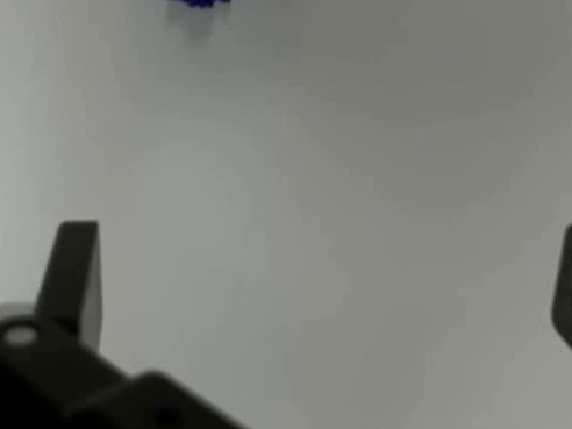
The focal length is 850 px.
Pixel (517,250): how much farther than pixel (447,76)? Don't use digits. Four centimetres
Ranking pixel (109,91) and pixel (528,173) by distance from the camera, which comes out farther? Pixel (528,173)
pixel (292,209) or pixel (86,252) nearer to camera Pixel (86,252)
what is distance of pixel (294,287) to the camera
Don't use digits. Thirty centimetres
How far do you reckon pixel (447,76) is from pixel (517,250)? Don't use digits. Seven centimetres
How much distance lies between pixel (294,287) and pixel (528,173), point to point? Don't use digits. Nine centimetres
